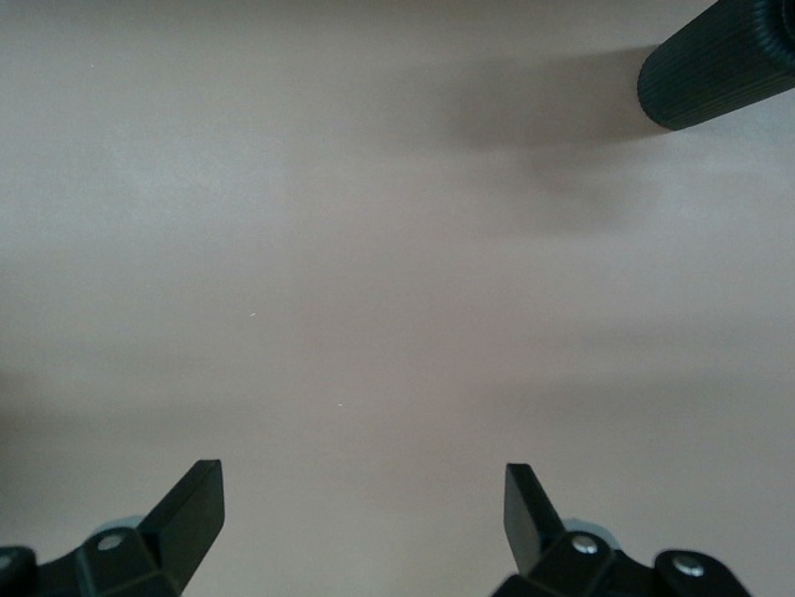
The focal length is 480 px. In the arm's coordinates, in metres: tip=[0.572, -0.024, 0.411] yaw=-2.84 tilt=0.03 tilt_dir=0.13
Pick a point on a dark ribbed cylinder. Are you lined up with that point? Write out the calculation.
Dark ribbed cylinder: pixel (721, 64)
Where the gripper would land: (398, 312)
Offset right in the image ≈ 0.271 m
Offset up in the image ≈ 0.224 m
Image right, in the arm's axes = (cos(yaw), sin(yaw)) = (cos(-2.84), sin(-2.84)) = (-0.955, -0.297)
Image up, in the arm's axes = (-sin(yaw), cos(yaw)) = (0.297, -0.955)
Move = offset right · image right + offset up · image up = 0.271 · (-0.955, -0.297) + 0.224 · (0.297, -0.955) = (-0.192, -0.294) m
Target = tip + move = (0.572, -0.024) + (-0.192, -0.294) = (0.380, -0.318) m
Distance to move = √((-0.192)² + (-0.294)²) = 0.351 m
Lined up (within 0.02 m)? 0.351 ≥ 0.02, so no
